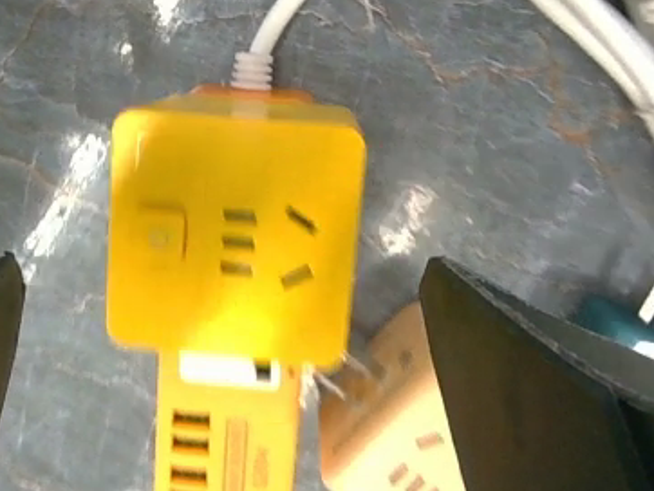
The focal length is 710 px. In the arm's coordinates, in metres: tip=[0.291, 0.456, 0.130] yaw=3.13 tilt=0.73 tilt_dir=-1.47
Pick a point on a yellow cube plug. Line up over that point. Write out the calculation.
Yellow cube plug: at (235, 222)
Going straight down, the gripper lands at: (230, 256)
Offset right in the picture: about 0.001 m
Offset up in the picture: about 0.008 m
Picture right, in the arm's axes = (cos(yaw), sin(yaw)) = (cos(3.13), sin(3.13)) = (-1.000, 0.012)
Picture up, in the arm's axes = (-sin(yaw), cos(yaw)) = (-0.012, -1.000)
Move = offset right * picture right + offset up * picture up = 0.001 * (-1.000, 0.012) + 0.008 * (-0.012, -1.000) = (-0.001, -0.008) m
New position = tip + move = (0.291, 0.456) + (-0.001, -0.008) = (0.290, 0.448) m
Distance to move = sqrt((-0.001)^2 + (-0.008)^2) = 0.008 m
Lined up before the move (within 0.02 m)? 0.008 < 0.02, so yes
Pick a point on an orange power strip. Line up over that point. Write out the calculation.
Orange power strip: at (221, 475)
Going straight down, the gripper lands at: (230, 256)
Offset right in the picture: about -0.011 m
Offset up in the picture: about -0.095 m
Picture right, in the arm's axes = (cos(yaw), sin(yaw)) = (cos(3.13), sin(3.13)) = (-1.000, 0.012)
Picture up, in the arm's axes = (-sin(yaw), cos(yaw)) = (-0.012, -1.000)
Move = offset right * picture right + offset up * picture up = -0.011 * (-1.000, 0.012) + (-0.095) * (-0.012, -1.000) = (0.012, 0.095) m
New position = tip + move = (0.291, 0.456) + (0.012, 0.095) = (0.303, 0.551) m
Distance to move = sqrt(0.012^2 + 0.095^2) = 0.096 m
Lined up before the move (within 0.02 m)? 0.096 >= 0.02, so no
